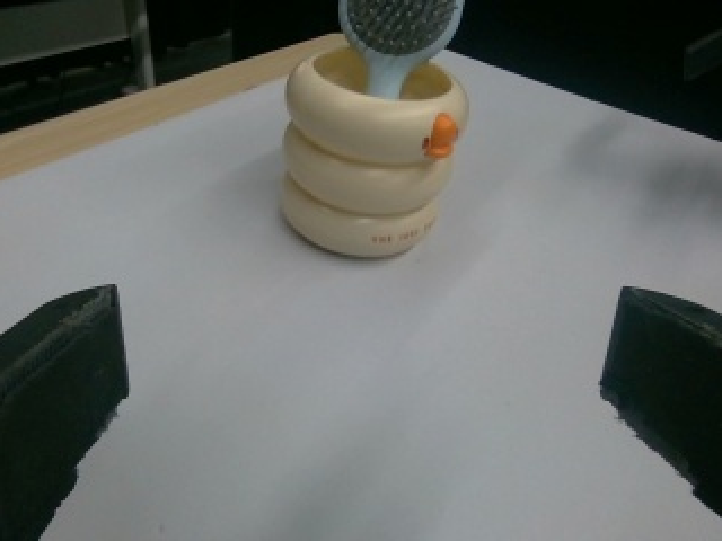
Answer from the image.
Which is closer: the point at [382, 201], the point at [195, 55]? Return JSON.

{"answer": "point at [382, 201]"}

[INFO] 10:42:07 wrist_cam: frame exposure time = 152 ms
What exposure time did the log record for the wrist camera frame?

The log recorded an exposure time of 152 ms.

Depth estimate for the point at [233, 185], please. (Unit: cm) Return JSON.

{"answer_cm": 34.3}

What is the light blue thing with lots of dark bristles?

A hairbrush

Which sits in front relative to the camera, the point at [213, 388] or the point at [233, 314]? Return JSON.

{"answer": "point at [213, 388]"}

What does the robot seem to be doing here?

It seems to be taking a brush out of a holder or putting one into it.

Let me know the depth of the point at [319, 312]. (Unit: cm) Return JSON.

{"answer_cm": 26.8}

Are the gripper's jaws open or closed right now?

Open

